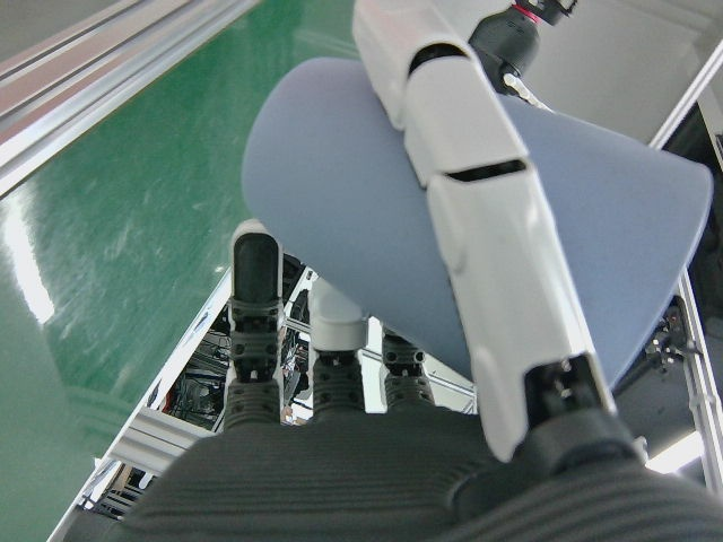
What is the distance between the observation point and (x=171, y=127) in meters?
0.347

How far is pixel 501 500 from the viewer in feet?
0.255

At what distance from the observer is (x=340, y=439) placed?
0.328ft

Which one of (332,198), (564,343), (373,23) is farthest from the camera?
(332,198)

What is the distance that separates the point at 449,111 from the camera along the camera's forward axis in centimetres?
9.0

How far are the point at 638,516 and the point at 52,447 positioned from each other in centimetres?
33.9

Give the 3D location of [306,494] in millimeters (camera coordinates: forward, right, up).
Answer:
(86, -9, -36)

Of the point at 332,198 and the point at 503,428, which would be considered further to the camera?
the point at 332,198

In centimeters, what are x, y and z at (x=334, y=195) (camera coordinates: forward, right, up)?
(12.7, -0.7, 1.9)

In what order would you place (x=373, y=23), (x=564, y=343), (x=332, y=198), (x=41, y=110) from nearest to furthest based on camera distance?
(x=564, y=343) < (x=373, y=23) < (x=332, y=198) < (x=41, y=110)

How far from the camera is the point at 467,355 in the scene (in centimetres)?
11.0

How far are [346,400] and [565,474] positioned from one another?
119 mm

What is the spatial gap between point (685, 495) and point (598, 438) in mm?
13

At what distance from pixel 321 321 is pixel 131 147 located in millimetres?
198

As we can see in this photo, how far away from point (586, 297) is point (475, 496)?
0.039m

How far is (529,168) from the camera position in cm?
8.4

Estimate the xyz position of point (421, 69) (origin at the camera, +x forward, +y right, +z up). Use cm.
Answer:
(9.4, 1.1, 3.7)

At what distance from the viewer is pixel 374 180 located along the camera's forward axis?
0.119 meters

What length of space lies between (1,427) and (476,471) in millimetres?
270

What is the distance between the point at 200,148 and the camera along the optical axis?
1.298 feet

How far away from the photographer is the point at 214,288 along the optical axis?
51.0cm

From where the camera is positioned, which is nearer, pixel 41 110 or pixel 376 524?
pixel 376 524

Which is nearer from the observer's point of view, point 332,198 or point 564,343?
point 564,343
